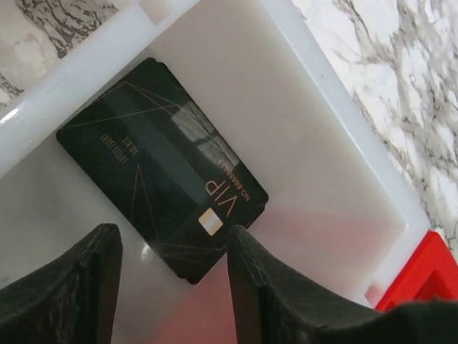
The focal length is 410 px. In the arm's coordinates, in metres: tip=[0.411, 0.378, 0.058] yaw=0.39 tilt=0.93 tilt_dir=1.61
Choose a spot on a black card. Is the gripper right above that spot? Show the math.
Black card: pixel (141, 139)
Spot straight below the gripper: (145, 224)
Error right in the picture: about -0.002 m
Error up in the picture: about 0.037 m
Picture right, in the arm's axes = (cos(yaw), sin(yaw)) = (cos(0.39), sin(0.39)) = (0.925, 0.380)
Picture up, in the arm's axes = (-sin(yaw), cos(yaw)) = (-0.380, 0.925)
Move = error right * picture right + error up * picture up = -0.002 * (0.925, 0.380) + 0.037 * (-0.380, 0.925) = (-0.016, 0.033) m
Target = tip + move = (0.411, 0.378) + (-0.016, 0.033) = (0.395, 0.411) m
Distance to move = sqrt((-0.016)^2 + 0.033^2) = 0.037 m
Lined up (within 0.02 m)? 0.037 >= 0.02, so no
